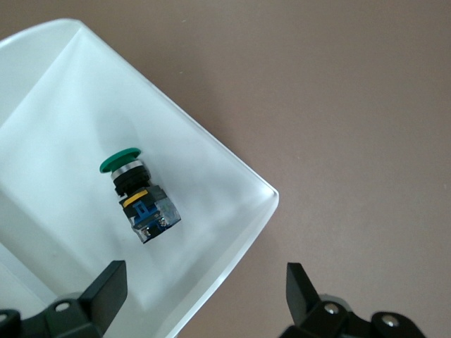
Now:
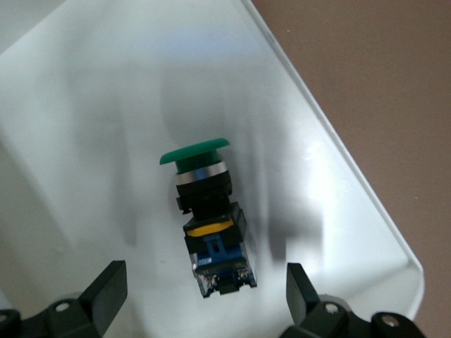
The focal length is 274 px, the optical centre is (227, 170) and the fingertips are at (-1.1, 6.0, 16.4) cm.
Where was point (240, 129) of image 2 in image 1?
[149, 140]
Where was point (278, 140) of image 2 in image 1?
[172, 141]
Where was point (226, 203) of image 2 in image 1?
[146, 184]
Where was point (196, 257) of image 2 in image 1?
[133, 219]
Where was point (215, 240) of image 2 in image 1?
[140, 205]
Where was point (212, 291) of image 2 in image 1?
[149, 239]
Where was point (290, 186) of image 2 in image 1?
[188, 166]
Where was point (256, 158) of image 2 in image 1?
[163, 154]
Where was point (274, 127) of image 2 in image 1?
[167, 134]
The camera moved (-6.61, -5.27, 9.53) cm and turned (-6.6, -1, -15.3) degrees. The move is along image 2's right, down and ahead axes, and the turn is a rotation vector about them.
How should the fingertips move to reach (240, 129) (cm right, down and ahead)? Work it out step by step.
In image 1: (149, 140)
Lens distortion: small
Without the rotation = (149, 140) rotated by (6.6, 1, 15.3) degrees = (167, 89)
Shift in x = 167 − 240 = -73 px
Pixels from centre = 167 − 227 = -60 px
Depth = (focal length × move right − pixels from centre × move ahead) ÷ shift = (274 × (-6.61) − (-60) × 9.53) ÷ (-73) = (-1811.14 − (-571.8)) ÷ (-73) = -1239.34 ÷ (-73) = 17.0 cm
Right of the camera = (x − centre x) × depth ÷ focal length = (240 − 227) × 17.0 ÷ 274 = 0.8 cm
Down from the camera = (y − centre y) × depth ÷ focal length = (129 − 170) × 17.0 ÷ 274 = -2.5 cm
From the fingertips = (right, down, depth) − fingertips = (0.8, -2.5, 17.0) − (-1.1, 6.0, 16.4) = (1.9, -8.5, 0.6) cm
Between the fingers? no
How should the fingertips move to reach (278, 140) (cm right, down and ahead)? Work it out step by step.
In image 1: (172, 141)
Lens distortion: small
Without the rotation = (172, 141) rotated by (6.6, 1, 15.3) degrees = (190, 96)
Shift in x = 190 − 278 = -88 px
Pixels from centre = 190 − 227 = -37 px
Depth = (focal length × move right − pixels from centre × move ahead) ÷ shift = (274 × (-6.61) − (-37) × 9.53) ÷ (-88) = (-1811.14 − (-352.61)) ÷ (-88) = -1458.53 ÷ (-88) = 16.6 cm
Right of the camera = (x − centre x) × depth ÷ focal length = (278 − 227) × 16.6 ÷ 274 = 3.1 cm
Down from the camera = (y − centre y) × depth ÷ focal length = (140 − 170) × 16.6 ÷ 274 = -1.8 cm
From the fingertips = (right, down, depth) − fingertips = (3.1, -1.8, 16.6) − (-1.1, 6.0, 16.4) = (4.2, -7.8, 0.2) cm
Between the fingers? no
